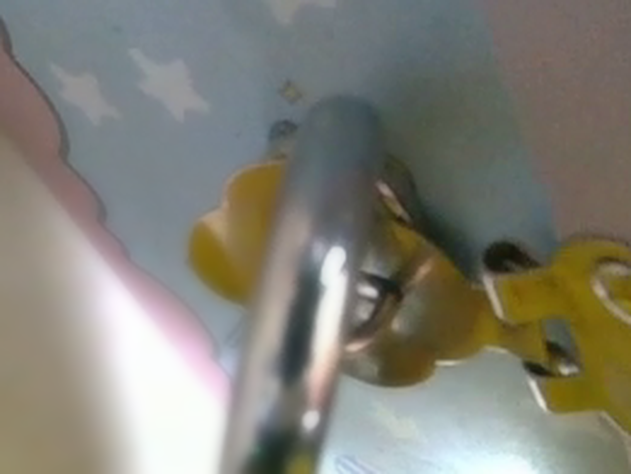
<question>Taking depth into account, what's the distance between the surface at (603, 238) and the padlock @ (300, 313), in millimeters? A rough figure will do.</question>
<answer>18 mm.</answer>
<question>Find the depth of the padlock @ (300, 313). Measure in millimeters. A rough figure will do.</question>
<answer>56 mm.</answer>
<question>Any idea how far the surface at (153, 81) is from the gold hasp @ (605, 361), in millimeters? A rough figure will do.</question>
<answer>37 mm.</answer>
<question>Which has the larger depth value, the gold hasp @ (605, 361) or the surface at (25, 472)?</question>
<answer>The surface at (25, 472).</answer>
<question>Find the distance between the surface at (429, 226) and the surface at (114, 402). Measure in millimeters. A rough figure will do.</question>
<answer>59 mm.</answer>
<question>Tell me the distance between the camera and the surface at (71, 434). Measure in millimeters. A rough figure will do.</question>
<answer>106 mm.</answer>
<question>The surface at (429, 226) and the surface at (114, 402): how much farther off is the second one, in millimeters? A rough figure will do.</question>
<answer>46 mm.</answer>
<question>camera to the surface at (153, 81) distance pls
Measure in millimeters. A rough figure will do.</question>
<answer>69 mm.</answer>
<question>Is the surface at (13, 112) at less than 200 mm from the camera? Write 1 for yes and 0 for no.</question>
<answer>1</answer>
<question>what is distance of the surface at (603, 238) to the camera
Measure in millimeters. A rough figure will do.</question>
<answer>57 mm.</answer>
